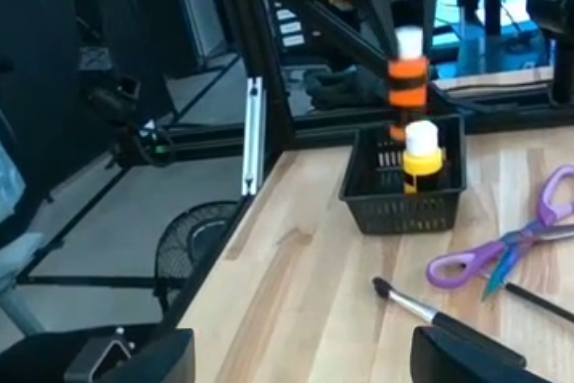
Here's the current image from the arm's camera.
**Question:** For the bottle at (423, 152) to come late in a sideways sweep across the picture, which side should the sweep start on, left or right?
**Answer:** left

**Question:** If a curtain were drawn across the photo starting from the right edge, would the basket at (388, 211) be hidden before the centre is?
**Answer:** yes

